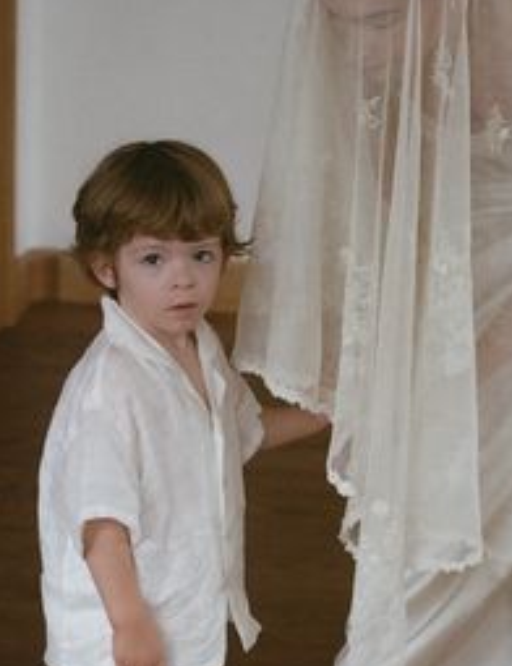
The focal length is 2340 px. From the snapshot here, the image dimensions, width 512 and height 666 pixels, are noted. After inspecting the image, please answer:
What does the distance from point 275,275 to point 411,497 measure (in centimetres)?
34

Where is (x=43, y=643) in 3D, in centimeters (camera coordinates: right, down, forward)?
(-34, 50, 378)

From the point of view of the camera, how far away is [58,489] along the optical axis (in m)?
2.68

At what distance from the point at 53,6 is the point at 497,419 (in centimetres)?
287

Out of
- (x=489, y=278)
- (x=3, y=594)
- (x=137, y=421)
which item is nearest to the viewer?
(x=137, y=421)

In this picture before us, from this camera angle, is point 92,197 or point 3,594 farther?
point 3,594

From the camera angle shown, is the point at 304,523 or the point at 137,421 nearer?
the point at 137,421

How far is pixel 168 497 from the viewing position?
8.84 feet

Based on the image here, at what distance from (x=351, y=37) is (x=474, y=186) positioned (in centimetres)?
31

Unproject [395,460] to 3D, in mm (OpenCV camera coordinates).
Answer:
(178, 163, 2982)

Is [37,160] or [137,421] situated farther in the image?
[37,160]

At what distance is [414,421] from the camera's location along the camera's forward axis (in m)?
3.01

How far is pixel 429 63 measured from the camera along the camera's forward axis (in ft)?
9.56

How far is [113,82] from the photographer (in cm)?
578

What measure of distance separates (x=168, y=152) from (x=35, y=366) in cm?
273

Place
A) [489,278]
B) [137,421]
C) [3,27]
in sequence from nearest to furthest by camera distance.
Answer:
[137,421], [489,278], [3,27]

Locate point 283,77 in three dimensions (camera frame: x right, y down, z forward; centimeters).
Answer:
(4, -33, 300)

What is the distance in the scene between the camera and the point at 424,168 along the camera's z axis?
9.67ft

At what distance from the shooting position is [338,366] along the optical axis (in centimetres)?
302

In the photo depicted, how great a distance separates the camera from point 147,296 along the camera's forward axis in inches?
105

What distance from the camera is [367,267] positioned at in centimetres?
296

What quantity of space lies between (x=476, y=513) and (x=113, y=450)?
62 centimetres

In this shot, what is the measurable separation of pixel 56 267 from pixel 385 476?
3.06m
